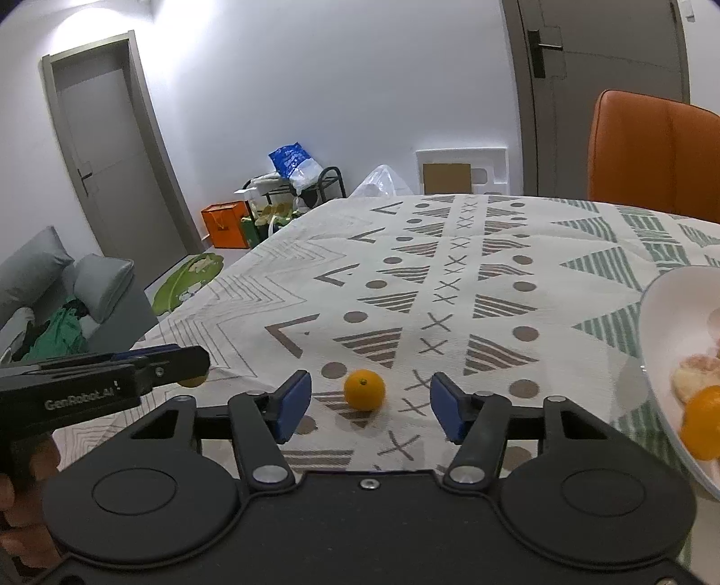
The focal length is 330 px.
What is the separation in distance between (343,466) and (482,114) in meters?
1.617

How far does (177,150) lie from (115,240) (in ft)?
2.855

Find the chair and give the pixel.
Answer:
(653, 153)

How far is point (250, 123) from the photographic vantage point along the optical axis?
1898 millimetres

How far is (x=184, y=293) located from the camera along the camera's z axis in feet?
6.833

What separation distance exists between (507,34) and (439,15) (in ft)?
1.060

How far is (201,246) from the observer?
2594mm

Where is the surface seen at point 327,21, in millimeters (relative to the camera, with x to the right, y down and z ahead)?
(-221, -1453, 1315)

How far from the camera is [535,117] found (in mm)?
1240

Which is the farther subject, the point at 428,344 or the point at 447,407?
the point at 428,344

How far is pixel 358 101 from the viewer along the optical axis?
5.116 ft

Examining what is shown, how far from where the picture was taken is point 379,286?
29.5cm

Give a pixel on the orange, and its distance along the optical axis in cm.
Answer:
(365, 389), 18.9 cm

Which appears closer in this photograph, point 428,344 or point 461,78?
point 428,344

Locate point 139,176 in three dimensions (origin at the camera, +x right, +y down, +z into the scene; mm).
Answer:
(-1809, -962, 2069)

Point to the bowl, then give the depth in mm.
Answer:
(653, 324), 153 mm

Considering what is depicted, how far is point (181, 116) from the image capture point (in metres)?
2.065

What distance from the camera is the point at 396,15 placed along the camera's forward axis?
3.903 ft

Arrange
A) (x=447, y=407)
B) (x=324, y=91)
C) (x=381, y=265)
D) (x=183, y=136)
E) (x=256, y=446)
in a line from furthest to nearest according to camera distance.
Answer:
(x=183, y=136)
(x=324, y=91)
(x=381, y=265)
(x=447, y=407)
(x=256, y=446)
